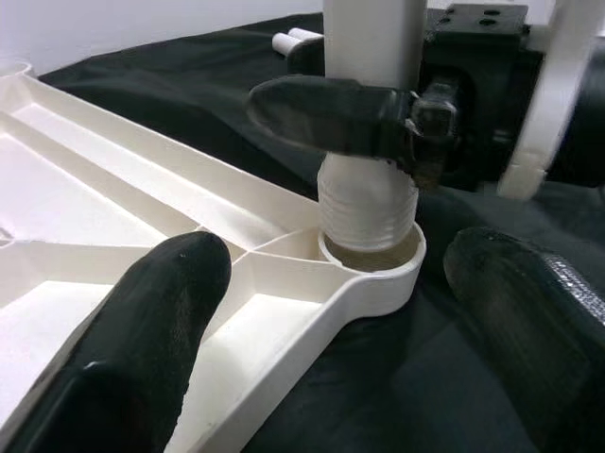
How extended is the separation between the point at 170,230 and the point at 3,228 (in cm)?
9.4

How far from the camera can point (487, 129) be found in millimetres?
115

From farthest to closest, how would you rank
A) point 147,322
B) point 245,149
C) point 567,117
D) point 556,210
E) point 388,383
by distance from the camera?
point 245,149
point 556,210
point 388,383
point 567,117
point 147,322

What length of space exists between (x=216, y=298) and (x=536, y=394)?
66 mm

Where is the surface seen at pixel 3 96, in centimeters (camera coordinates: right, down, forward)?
(-26.6, -11.3, 33.6)

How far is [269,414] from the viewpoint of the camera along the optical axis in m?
0.14

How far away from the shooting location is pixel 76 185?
0.25 metres

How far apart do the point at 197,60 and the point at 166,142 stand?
0.714 ft

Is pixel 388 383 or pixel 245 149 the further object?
pixel 245 149

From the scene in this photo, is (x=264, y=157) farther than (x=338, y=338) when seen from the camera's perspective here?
Yes

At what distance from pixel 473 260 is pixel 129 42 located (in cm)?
55.8

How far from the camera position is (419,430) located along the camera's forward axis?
0.14 meters

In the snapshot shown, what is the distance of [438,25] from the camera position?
0.381 feet

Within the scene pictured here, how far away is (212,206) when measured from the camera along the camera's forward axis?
0.796 feet

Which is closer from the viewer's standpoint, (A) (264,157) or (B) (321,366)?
(B) (321,366)

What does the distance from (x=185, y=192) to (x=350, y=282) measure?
0.14m

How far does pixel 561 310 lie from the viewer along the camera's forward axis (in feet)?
0.20

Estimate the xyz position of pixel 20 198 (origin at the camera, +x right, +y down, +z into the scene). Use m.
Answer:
(-0.179, -0.017, 0.239)

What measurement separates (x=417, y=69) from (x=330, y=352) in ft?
0.37

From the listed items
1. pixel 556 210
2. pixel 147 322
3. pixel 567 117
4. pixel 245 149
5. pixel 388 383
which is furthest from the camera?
pixel 245 149

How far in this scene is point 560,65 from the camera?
0.334ft

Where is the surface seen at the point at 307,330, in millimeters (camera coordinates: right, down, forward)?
(0, 39, 144)

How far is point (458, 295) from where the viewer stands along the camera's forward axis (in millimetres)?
94
